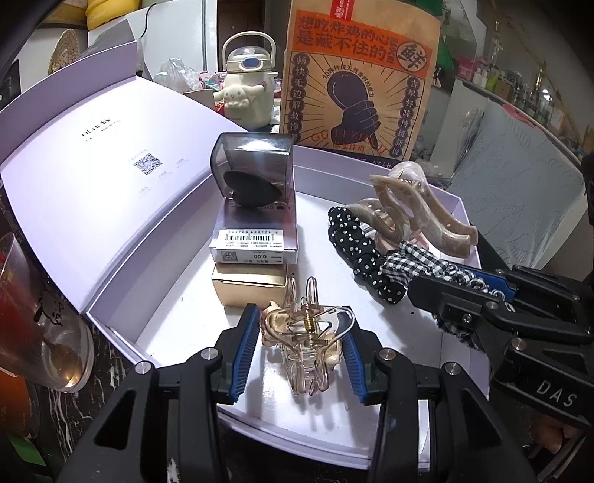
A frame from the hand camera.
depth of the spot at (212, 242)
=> 12.2cm
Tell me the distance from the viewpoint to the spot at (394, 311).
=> 16.0cm
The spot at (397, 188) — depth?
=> 14.7cm
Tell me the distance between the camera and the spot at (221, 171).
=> 11.3cm
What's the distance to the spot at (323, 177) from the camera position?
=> 22.4cm
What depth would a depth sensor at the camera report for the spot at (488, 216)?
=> 52.7cm
